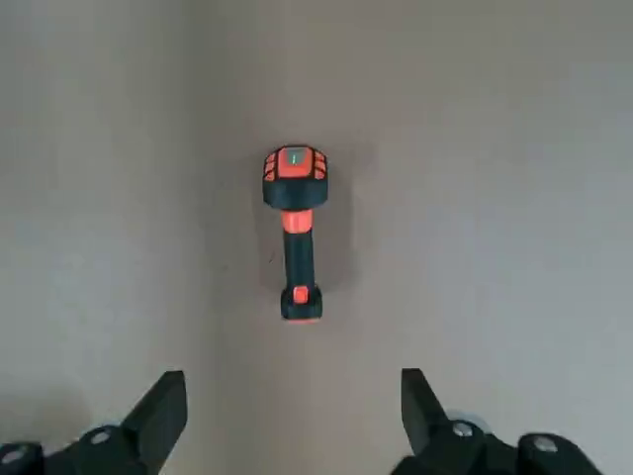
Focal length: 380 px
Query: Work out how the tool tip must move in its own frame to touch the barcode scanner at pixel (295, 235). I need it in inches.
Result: Left by 0.6 inches / up by 1.2 inches / forward by 9.9 inches
